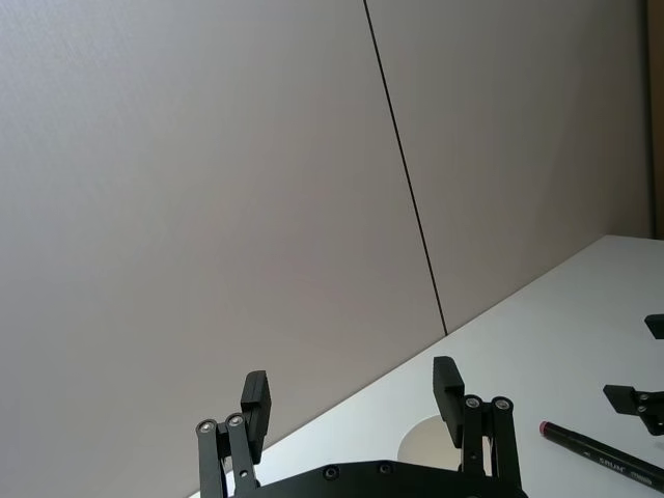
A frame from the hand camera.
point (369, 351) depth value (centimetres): 57
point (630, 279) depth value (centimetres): 64
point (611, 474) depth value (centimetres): 36
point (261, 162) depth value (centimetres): 47
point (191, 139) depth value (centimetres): 44
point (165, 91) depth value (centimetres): 42
